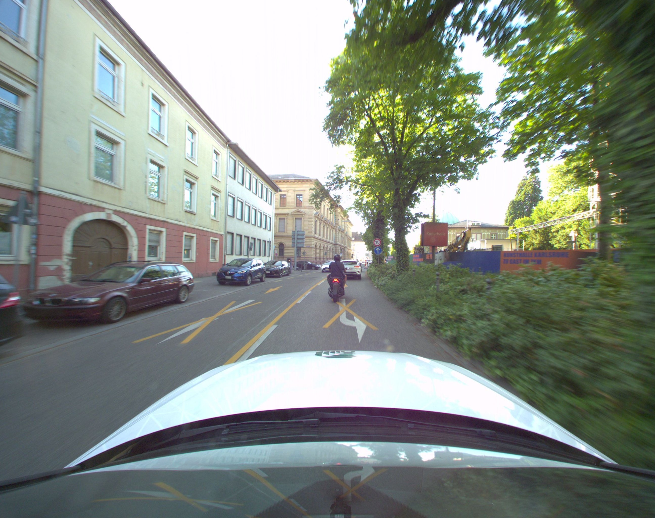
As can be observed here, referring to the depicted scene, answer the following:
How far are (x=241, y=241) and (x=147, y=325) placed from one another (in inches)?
770

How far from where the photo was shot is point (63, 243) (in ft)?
28.2

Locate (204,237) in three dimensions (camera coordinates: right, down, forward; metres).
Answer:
(-9.33, -1.42, 17.94)

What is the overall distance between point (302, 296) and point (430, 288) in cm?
500

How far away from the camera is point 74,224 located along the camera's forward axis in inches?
354

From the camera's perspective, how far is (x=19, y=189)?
24.5 feet

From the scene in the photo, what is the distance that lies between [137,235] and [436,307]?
13.5 m

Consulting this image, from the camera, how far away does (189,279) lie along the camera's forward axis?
9062 millimetres

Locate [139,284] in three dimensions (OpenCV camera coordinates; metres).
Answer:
(-5.33, 0.74, 6.78)

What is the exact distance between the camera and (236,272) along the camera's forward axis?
14.1 meters

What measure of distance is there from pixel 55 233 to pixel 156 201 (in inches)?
201

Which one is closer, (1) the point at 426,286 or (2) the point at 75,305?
(2) the point at 75,305

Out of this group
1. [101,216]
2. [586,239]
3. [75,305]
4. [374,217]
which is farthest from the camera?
[586,239]

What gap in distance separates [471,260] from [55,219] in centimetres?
1863

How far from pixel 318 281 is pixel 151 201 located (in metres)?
10.3

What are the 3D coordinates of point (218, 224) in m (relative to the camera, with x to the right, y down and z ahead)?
(-9.30, -2.69, 20.15)

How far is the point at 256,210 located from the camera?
28.2 meters

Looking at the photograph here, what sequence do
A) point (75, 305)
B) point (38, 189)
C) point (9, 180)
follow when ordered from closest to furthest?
point (75, 305) < point (9, 180) < point (38, 189)

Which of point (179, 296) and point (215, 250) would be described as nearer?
point (179, 296)

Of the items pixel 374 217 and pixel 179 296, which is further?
pixel 374 217

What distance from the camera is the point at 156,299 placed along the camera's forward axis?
24.1 ft

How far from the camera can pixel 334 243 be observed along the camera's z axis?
65994 mm

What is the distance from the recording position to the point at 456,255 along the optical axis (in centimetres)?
1557
